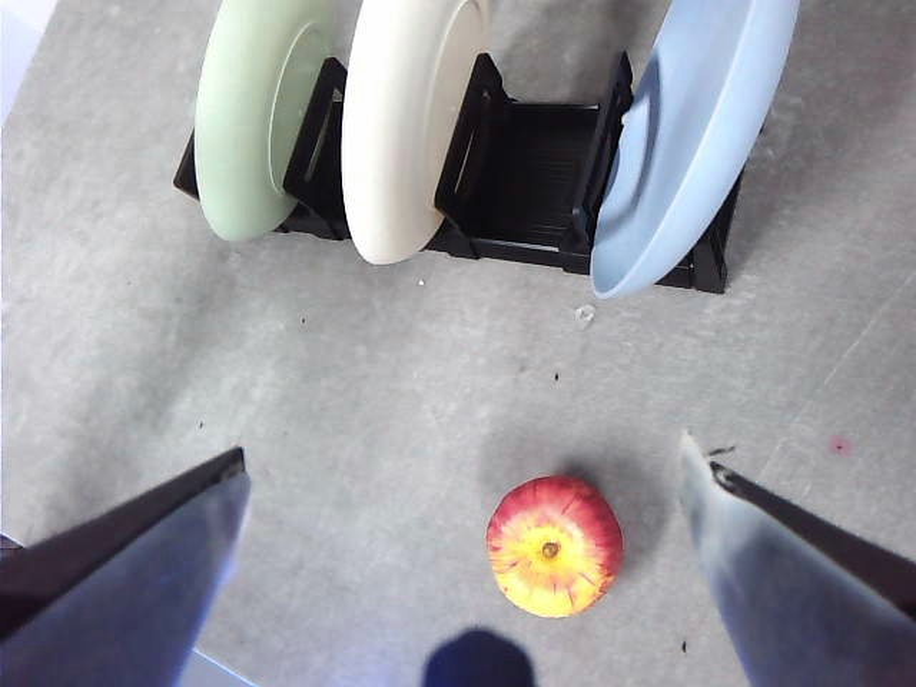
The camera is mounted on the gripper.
Q1. If the goal is to get the plate at 268,49 farther from the photo's vertical midline, should I tap its left or right side?
A1. Right.

Q2. If the camera pans steadily, which direction, right or left, keeps the plate at 268,49 in view the longest?
A2. Left.

